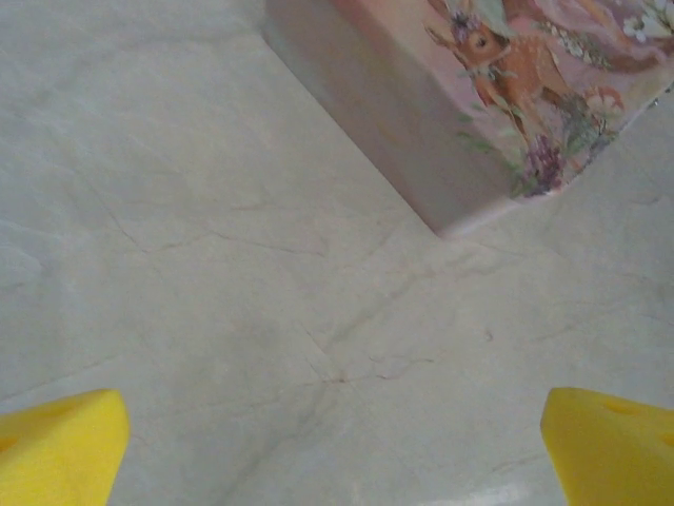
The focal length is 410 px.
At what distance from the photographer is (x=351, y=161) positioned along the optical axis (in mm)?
242

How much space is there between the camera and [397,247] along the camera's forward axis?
236 millimetres

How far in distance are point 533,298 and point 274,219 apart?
16.0 cm

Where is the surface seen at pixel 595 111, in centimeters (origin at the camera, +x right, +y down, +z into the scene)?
(11.2, -6.1, 17.3)

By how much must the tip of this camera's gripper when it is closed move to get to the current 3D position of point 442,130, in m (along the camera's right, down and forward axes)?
(0.047, -0.088, 0.083)

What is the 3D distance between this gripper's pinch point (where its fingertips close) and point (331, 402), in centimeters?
12.7

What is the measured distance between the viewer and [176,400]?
19.9cm

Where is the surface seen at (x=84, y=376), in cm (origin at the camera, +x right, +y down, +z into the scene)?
(-11.7, 5.8, 19.4)

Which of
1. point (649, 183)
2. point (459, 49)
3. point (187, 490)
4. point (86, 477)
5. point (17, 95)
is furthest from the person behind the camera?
point (649, 183)

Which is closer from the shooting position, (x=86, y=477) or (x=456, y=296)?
(x=86, y=477)

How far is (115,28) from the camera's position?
9.11 inches

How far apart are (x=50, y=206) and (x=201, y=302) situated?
0.295 ft

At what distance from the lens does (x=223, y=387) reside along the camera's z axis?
0.20 meters

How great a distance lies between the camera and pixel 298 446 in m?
0.20

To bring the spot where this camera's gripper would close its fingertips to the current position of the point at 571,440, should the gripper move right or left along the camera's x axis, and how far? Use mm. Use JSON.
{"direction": "right", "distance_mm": 49}

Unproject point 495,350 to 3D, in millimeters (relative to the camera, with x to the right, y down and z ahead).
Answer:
(94, 55, 235)

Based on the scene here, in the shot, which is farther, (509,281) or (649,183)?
(649,183)

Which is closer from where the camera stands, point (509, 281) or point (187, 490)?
point (187, 490)

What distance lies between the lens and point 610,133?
6.76 inches

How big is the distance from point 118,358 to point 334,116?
174 millimetres

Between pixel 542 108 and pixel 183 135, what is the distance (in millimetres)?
178

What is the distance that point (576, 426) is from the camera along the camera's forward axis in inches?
3.24

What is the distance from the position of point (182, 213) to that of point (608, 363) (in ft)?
0.86

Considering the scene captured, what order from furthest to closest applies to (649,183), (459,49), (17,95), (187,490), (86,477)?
(649,183) > (17,95) > (187,490) > (459,49) > (86,477)

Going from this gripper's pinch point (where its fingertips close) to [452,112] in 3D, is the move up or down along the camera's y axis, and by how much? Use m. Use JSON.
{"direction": "up", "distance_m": 0.092}

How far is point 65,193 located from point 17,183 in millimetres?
23

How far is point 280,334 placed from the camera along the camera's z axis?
21.5cm
